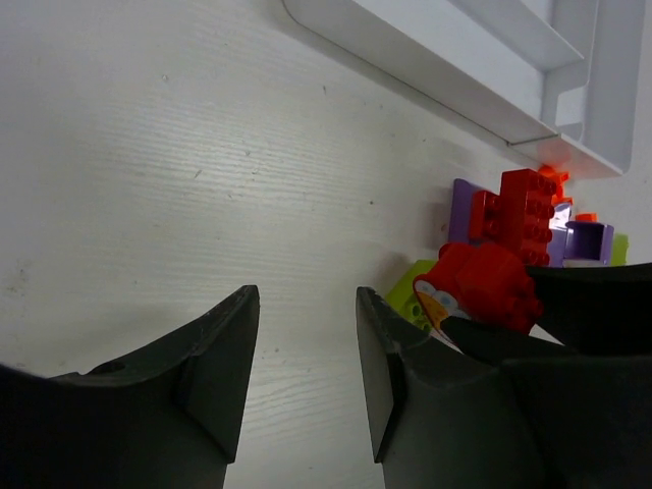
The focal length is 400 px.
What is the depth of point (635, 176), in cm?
49.2
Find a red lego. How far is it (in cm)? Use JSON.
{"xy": [512, 219], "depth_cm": 25.4}
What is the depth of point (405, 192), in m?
0.270
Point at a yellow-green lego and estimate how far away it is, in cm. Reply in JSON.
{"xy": [401, 297], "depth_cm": 26.0}
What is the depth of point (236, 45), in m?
0.201
